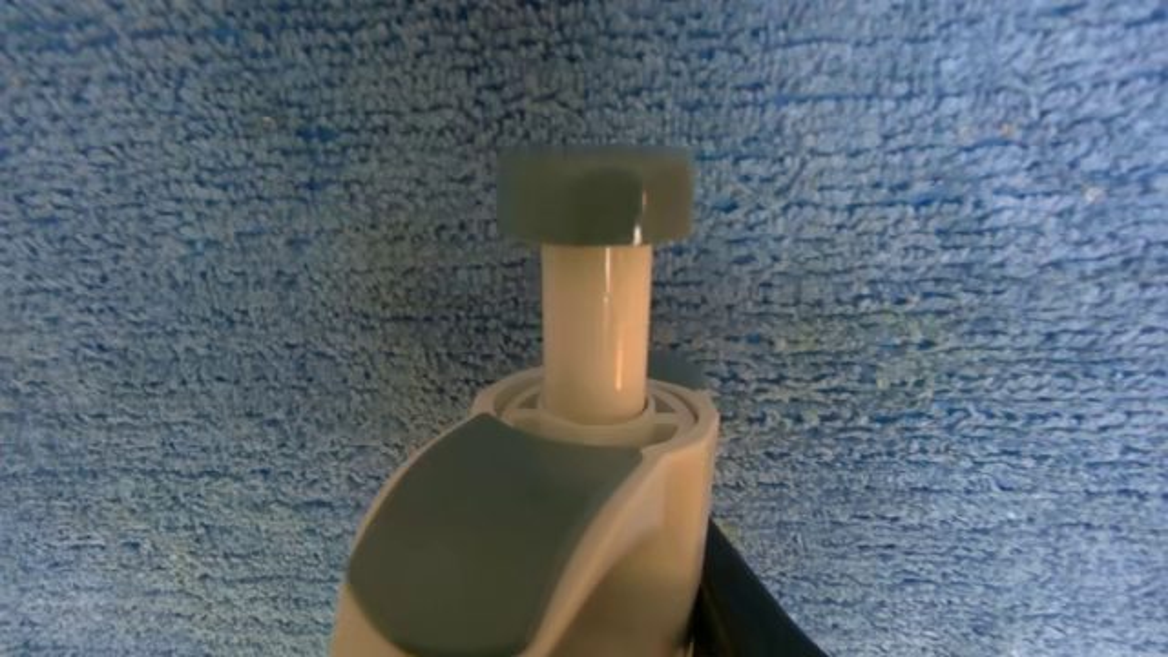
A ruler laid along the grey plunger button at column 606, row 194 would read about 2.2cm.
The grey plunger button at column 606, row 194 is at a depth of 6.3cm.
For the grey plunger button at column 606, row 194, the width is 1.0cm.
